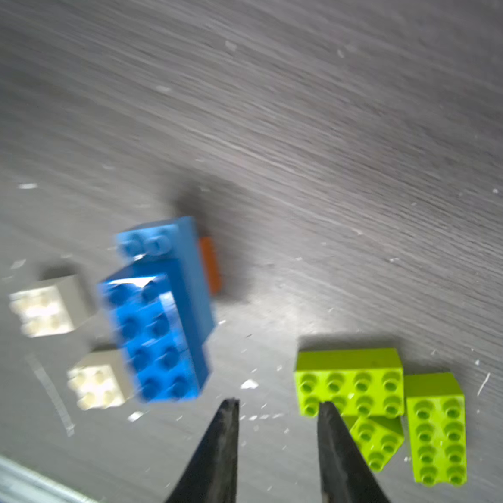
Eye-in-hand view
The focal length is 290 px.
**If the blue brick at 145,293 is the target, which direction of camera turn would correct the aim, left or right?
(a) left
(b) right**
a

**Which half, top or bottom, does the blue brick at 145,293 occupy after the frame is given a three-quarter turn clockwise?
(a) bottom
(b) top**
a

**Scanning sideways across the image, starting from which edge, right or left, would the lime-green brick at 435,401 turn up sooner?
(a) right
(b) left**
a

